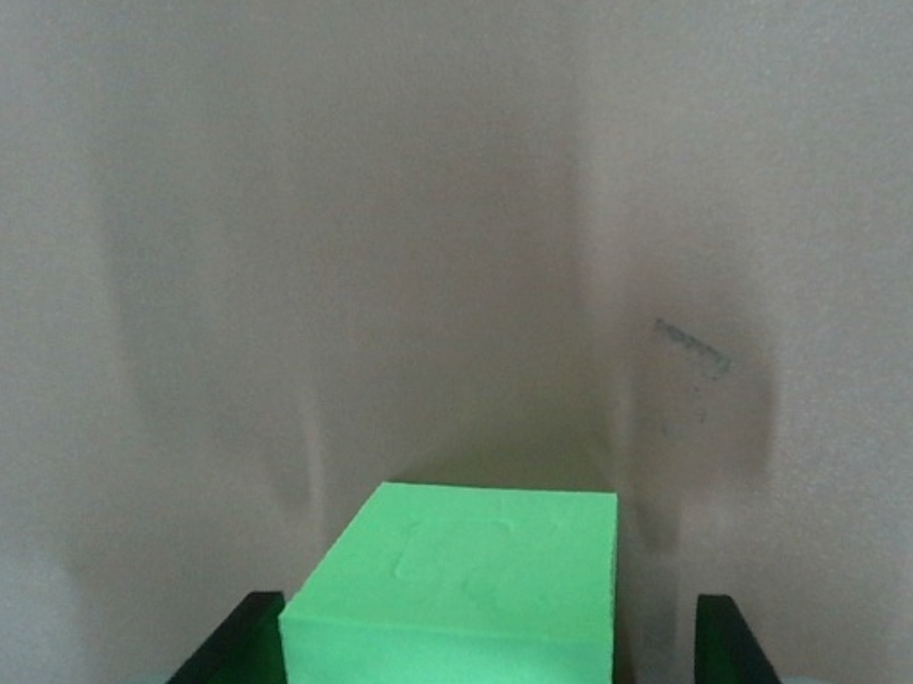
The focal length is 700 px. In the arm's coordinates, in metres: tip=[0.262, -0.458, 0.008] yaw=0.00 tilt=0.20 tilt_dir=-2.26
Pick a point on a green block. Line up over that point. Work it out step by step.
Green block: at (447, 638)
Where the gripper would land: (491, 635)
Offset right in the picture ≈ 0.001 m
Offset up in the picture ≈ 0.027 m
Picture right, in the arm's axes = (cos(yaw), sin(yaw)) = (cos(0.00), sin(0.00)) = (1.000, 0.000)
Picture up, in the arm's axes = (-sin(yaw), cos(yaw)) = (0.000, 1.000)
Move = offset right × picture right + offset up × picture up = 0.001 × (1.000, 0.000) + 0.027 × (0.000, 1.000) = (0.001, 0.027) m
Target = tip + move = (0.262, -0.458) + (0.001, 0.027) = (0.263, -0.431) m
Length of the move = √(0.001² + 0.027²) = 0.027 m
Lined up before moving (within 0.02 m)? 0.027 ≥ 0.02, so no
